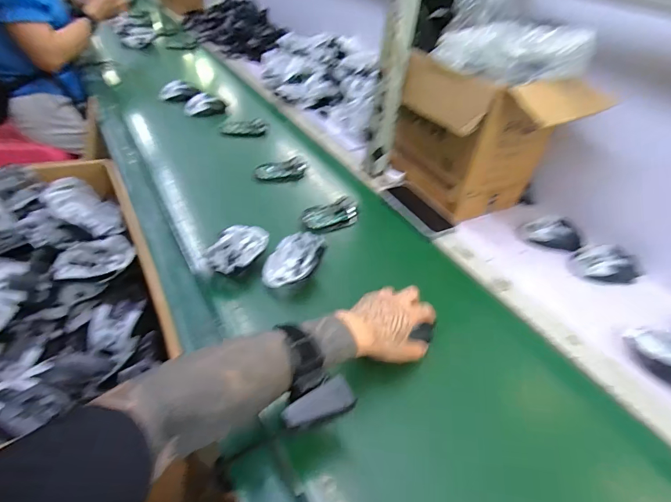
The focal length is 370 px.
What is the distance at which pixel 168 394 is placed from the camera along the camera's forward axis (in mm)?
266

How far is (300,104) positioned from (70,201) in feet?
2.263

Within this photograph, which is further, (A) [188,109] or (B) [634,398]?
(A) [188,109]

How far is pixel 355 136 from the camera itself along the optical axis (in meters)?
0.948

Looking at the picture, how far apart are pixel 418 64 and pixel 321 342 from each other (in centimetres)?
53.4

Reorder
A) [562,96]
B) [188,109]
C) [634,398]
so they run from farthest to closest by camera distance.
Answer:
1. [188,109]
2. [562,96]
3. [634,398]

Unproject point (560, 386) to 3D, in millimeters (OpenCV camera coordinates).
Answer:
(328, 198, 545)

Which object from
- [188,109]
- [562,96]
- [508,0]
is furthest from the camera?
[188,109]

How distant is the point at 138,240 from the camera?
0.551 m

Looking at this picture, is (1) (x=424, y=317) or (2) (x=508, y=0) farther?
(2) (x=508, y=0)

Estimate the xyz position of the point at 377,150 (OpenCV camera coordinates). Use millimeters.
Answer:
(88, -209, 778)

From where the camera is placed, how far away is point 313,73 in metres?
1.101

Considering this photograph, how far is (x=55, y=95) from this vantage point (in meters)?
1.162

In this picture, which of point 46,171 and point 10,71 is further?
point 10,71

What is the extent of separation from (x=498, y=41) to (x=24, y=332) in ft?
2.655

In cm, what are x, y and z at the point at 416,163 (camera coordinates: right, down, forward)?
(17.0, -18.3, 78.2)

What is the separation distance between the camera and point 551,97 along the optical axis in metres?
0.580

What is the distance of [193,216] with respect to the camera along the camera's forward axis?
74.7 cm

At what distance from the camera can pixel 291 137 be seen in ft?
3.137

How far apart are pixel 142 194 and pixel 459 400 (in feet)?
2.245

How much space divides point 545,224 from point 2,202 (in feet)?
3.102

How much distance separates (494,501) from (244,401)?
478 millimetres

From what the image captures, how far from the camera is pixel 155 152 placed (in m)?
0.898
